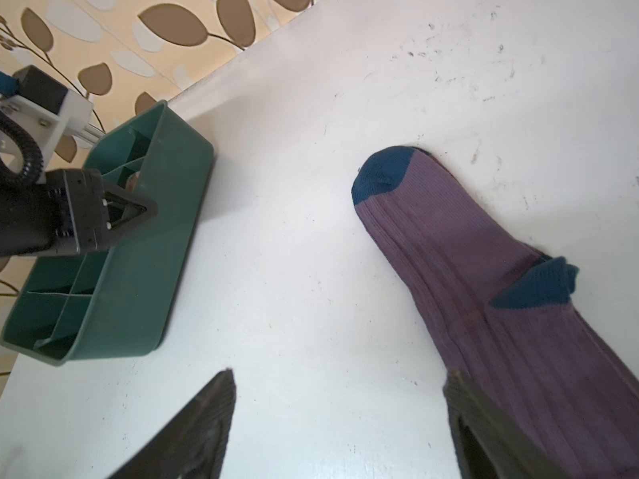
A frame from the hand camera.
[request] From where the camera stands, is point (227,357) or the purple sock at pixel (486,270) closer?
[reply] purple sock at pixel (486,270)
[request] How much more distant from the viewpoint is point (17,439) than point (564,416) (millimetres)? Digits only.
[reply] 302
[request] Can you tell how far point (636,258) is from the camera (millimetres)? Digits only.
[reply] 145
[request] Can you tell if point (432,427) is closer to the camera than point (88,221)? (Y/N)
[reply] Y
[request] What's the camera depth reading for point (249,219) (millimetres)? Digits only.
[reply] 337
